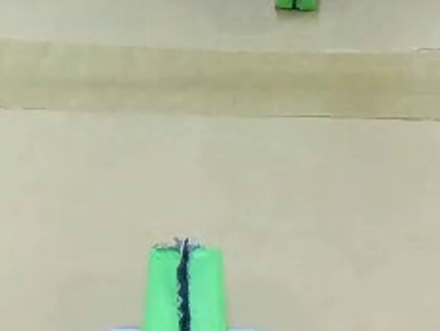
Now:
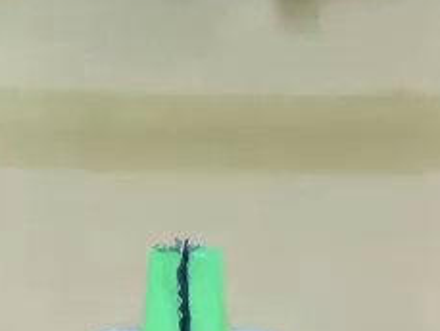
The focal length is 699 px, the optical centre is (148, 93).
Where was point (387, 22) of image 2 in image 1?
out of view
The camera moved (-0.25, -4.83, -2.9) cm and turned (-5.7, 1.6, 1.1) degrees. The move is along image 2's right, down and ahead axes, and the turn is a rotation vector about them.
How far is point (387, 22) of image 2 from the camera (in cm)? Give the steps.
Same point in image 1: out of view, so can't triangulate
Depth ~ 33.1 cm
